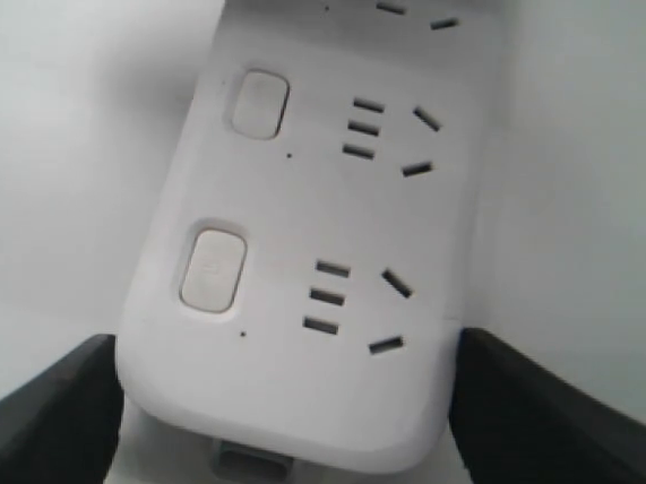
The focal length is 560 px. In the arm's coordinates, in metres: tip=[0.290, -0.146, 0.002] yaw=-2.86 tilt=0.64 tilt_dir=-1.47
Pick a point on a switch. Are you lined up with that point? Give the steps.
Switch: at (220, 251)
Spot straight below the gripper: (289, 394)
Offset right in the image: about -0.016 m
Offset up in the image: about 0.028 m
Image right, in the arm's axes = (cos(yaw), sin(yaw)) = (cos(-2.86), sin(-2.86)) = (-0.961, -0.278)
Image up, in the arm's axes = (-sin(yaw), cos(yaw)) = (0.278, -0.961)
Move = offset right * image right + offset up * image up = -0.016 * (-0.961, -0.278) + 0.028 * (0.278, -0.961) = (0.023, -0.022) m
Target = tip + move = (0.290, -0.146) + (0.023, -0.022) = (0.313, -0.168) m
Distance to move = sqrt(0.023^2 + (-0.022)^2) = 0.032 m
Lined up (within 0.02 m)? 0.032 >= 0.02, so no
